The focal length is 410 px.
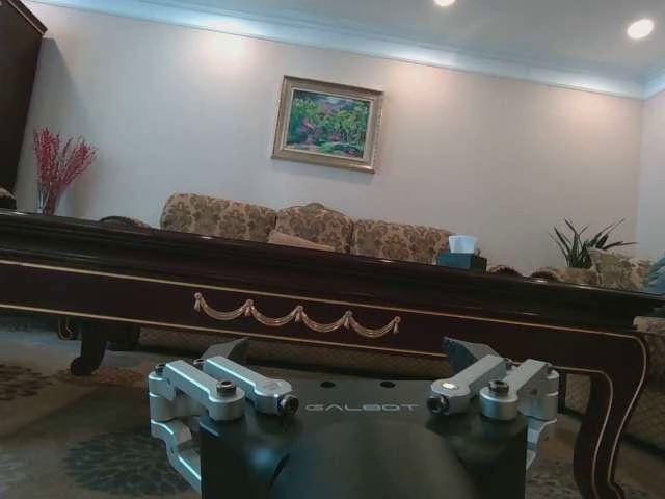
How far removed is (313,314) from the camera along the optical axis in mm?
908

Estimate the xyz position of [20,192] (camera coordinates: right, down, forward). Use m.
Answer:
(-2.233, -0.438, 2.926)

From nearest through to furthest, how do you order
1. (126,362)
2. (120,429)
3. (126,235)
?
(126,235)
(120,429)
(126,362)

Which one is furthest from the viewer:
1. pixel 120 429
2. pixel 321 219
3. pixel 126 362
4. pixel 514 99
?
pixel 514 99

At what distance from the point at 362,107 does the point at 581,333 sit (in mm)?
2661

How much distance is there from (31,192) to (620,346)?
3.579m

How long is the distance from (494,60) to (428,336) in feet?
10.614

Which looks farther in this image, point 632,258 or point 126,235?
point 632,258

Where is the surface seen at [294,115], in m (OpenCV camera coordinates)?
(-0.257, -1.075, 3.184)

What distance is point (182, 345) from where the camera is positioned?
2019 millimetres

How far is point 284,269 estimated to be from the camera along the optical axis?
2.951ft

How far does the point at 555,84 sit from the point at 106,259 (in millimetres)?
3755

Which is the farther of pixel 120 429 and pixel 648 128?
pixel 648 128

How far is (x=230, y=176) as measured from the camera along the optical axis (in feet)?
10.206

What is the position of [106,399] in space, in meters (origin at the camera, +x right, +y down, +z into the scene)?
(-0.709, 0.471, 1.294)

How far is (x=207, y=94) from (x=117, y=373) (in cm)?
231.3

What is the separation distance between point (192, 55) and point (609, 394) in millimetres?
3380

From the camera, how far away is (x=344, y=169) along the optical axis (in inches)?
125.60

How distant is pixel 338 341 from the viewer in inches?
35.76

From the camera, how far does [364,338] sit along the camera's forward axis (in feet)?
3.007

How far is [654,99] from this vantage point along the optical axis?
334.9 cm

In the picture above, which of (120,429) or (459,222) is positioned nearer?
(120,429)

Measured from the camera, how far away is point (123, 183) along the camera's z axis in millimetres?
3036
